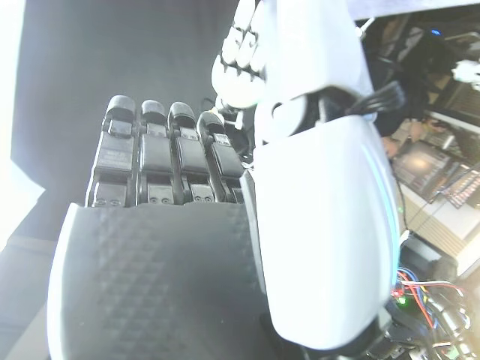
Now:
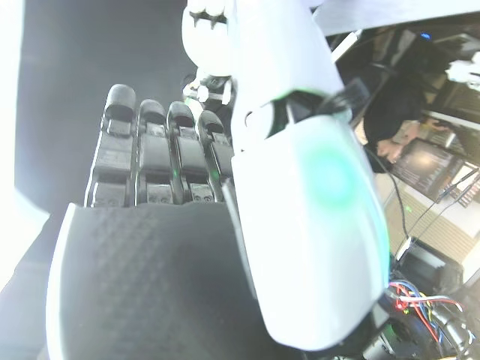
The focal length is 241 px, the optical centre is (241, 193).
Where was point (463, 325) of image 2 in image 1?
[462, 310]
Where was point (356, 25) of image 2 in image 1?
[371, 12]
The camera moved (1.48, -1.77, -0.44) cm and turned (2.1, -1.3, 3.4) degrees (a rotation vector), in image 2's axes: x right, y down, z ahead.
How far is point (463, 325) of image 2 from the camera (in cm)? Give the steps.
In image 1: (462, 310)
Lens distortion: too large to triangulate
Estimated depth ≈ 24.9 cm
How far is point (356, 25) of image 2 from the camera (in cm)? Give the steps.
In image 1: (371, 12)
Lens distortion: too large to triangulate
Estimated depth ≈ 43.4 cm
